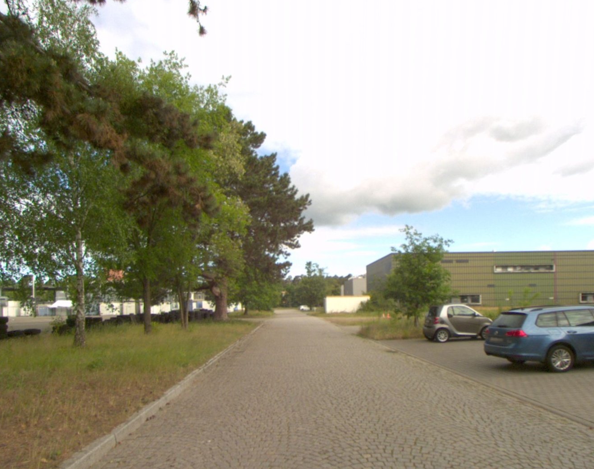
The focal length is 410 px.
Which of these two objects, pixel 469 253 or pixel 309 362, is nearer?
pixel 309 362

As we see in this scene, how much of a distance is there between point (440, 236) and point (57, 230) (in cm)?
1601

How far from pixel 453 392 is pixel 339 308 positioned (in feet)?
164

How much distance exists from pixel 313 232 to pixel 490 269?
50.8 m

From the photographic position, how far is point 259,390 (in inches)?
307

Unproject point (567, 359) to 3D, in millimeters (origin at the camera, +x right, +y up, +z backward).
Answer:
(5984, -2761, -8733)

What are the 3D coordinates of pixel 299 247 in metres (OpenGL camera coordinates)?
(0.24, -1.24, -35.16)

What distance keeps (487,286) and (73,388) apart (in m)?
75.6

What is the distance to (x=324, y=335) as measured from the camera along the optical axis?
21.3 m

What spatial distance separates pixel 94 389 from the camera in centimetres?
672

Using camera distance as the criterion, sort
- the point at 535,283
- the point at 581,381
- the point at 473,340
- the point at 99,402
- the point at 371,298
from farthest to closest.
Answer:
the point at 535,283
the point at 371,298
the point at 473,340
the point at 581,381
the point at 99,402

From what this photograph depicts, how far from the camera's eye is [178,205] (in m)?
7.25

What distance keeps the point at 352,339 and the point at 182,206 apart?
1416cm

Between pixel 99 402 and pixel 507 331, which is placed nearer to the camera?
pixel 99 402

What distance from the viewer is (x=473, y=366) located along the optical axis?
35.7 feet

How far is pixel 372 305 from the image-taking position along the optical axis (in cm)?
5645

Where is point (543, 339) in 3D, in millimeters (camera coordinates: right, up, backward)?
(5486, -2337, -8876)

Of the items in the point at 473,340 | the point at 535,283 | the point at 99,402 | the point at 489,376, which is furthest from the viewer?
the point at 535,283

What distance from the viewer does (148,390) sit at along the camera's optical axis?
7.03 m

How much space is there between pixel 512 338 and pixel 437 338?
7.30 metres

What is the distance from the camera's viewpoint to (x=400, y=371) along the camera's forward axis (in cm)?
982

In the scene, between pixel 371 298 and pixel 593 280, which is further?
pixel 593 280

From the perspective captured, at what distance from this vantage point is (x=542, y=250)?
2881 inches
